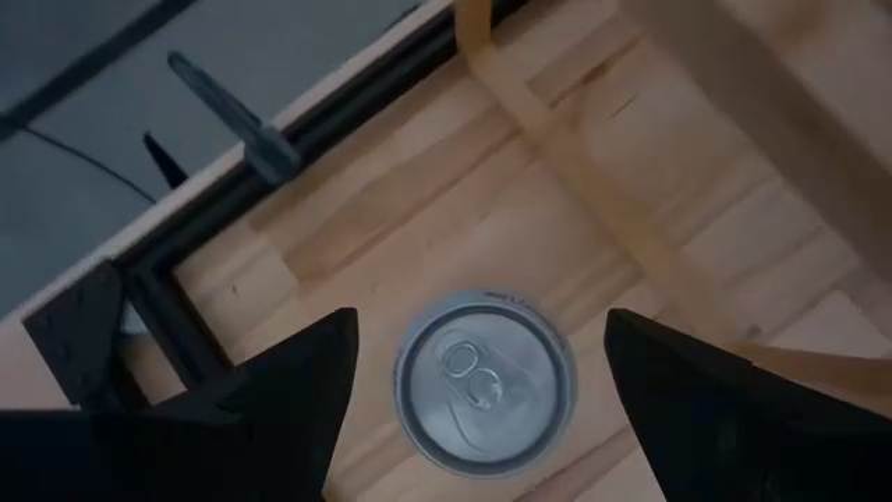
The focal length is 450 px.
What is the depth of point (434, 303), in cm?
26.0
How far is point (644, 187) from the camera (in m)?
0.26
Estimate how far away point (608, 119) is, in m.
0.27
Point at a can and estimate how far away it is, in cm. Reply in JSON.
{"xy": [484, 368], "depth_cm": 13.2}
